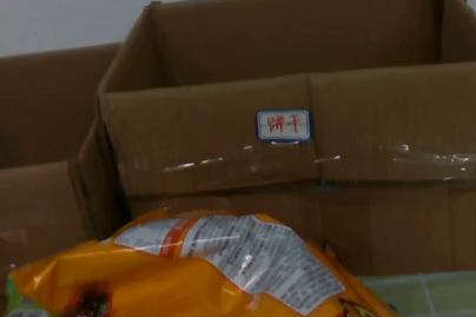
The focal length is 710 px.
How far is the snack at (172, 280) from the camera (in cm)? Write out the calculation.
Actual span ≈ 18.8 cm
Edge pixels: (12, 280), (356, 280)
Span in pixels = 356 - 12 = 344 px
Distance from the camera = focal length · actual span / span in pixels = 710 · 18.8 / 344 = 38.8 cm
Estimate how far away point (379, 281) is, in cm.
56.4
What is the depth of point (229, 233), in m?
0.40
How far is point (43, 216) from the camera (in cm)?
51.2
